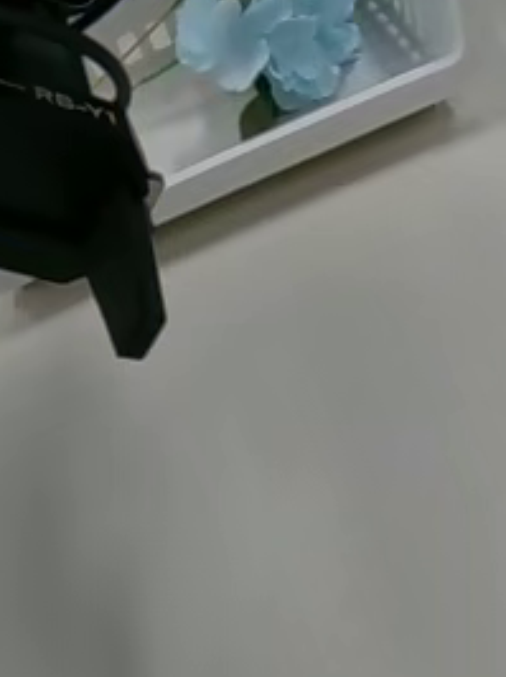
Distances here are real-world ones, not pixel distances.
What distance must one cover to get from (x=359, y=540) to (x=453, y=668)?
0.249 feet

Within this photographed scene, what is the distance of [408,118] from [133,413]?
271 millimetres

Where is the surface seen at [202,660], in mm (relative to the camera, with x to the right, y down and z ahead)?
(-20, 131, 393)

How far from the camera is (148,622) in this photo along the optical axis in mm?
417

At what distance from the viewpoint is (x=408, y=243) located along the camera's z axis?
0.564 metres

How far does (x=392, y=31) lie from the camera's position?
28.90 inches

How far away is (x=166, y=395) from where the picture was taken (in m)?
0.534

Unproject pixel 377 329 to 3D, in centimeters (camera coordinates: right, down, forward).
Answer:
(6.3, -0.3, 51.6)

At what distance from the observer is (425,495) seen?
422mm

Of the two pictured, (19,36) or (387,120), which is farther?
(387,120)

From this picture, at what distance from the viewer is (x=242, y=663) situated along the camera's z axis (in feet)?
1.266

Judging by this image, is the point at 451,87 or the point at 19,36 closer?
the point at 19,36

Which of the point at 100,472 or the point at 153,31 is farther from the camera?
the point at 153,31

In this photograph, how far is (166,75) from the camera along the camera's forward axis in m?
0.817

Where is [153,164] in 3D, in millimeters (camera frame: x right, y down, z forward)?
(-69, -117, 720)

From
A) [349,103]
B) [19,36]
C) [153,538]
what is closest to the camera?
[19,36]

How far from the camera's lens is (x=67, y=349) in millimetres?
599

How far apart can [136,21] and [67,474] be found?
438mm

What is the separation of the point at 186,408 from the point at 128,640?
5.55 inches

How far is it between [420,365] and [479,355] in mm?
27

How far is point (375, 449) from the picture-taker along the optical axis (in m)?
0.453

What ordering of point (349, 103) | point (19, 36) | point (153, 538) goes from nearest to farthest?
point (19, 36), point (153, 538), point (349, 103)

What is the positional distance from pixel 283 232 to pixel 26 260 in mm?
288
